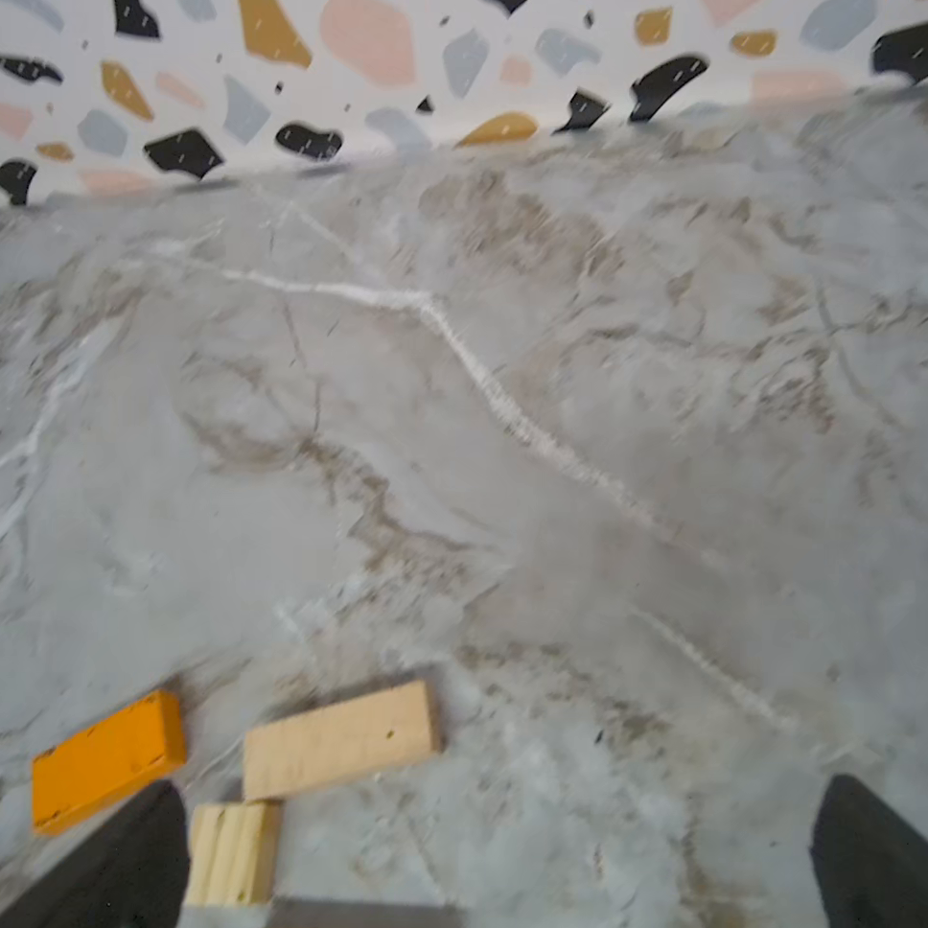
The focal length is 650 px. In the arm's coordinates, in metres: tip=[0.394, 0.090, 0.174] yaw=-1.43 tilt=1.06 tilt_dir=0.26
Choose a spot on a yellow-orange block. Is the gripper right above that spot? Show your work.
Yellow-orange block: pixel (129, 747)
Spot straight below the gripper: (589, 861)
Gap right in the image ≈ -0.181 m
Gap up in the image ≈ 0.039 m
Image right, in the arm's axes = (cos(yaw), sin(yaw)) = (cos(-1.43), sin(-1.43)) = (0.140, -0.990)
Image up, in the arm's axes = (-sin(yaw), cos(yaw)) = (0.990, 0.140)
Move = gap right · image right + gap up · image up = -0.181 · (0.140, -0.990) + 0.039 · (0.990, 0.140) = (0.013, 0.185) m
Target = tip + move = (0.394, 0.090) + (0.013, 0.185) = (0.407, 0.275) m
Length of the move = √(0.013² + 0.185²) = 0.185 m
Lined up (within 0.02 m)? 0.185 ≥ 0.02, so no
